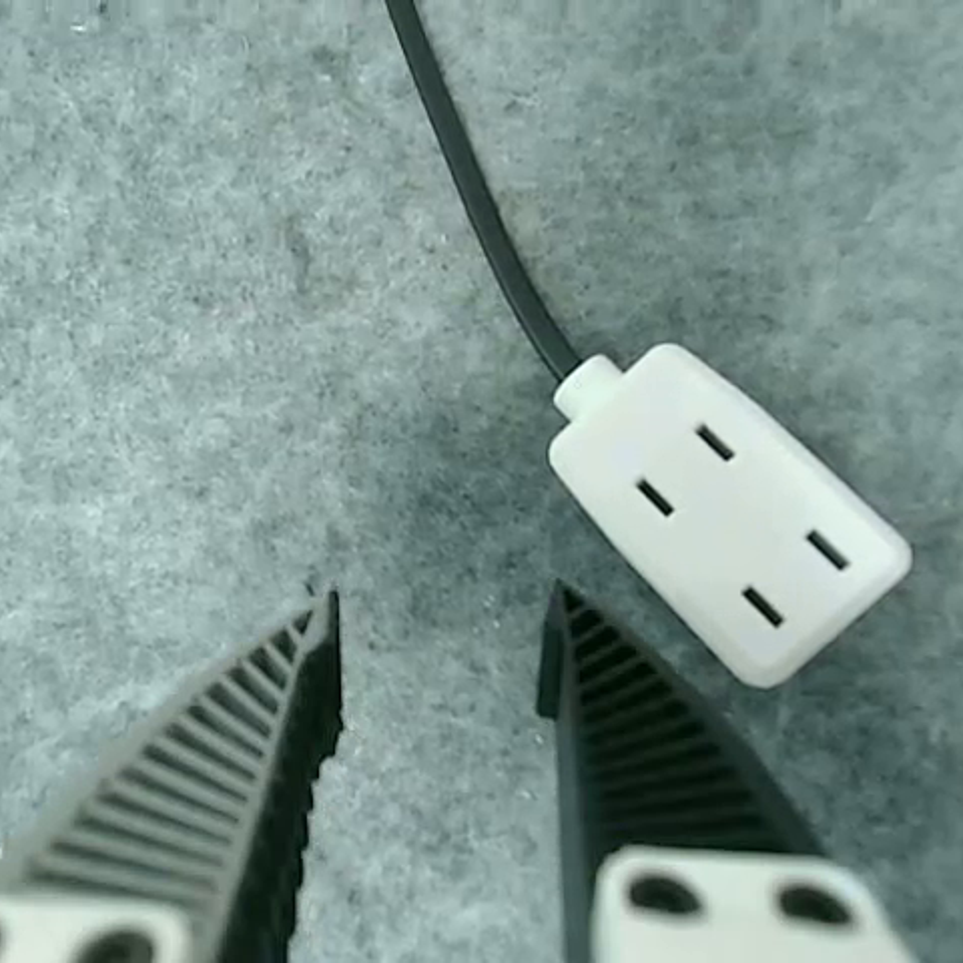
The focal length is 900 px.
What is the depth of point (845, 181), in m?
0.152
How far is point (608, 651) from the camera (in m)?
0.109
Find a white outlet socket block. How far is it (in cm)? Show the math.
Location: (765, 552)
Edges: (588, 361), (841, 630)
Apparent size = sqrt((841 - 588)^2 + (630 - 361)^2) = 369 px
Actual size ≈ 5.4 cm
Distance from the camera = focal length * actual size / apparent size = 900 * 5.4 / 369 = 13.2 cm
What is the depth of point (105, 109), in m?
0.186
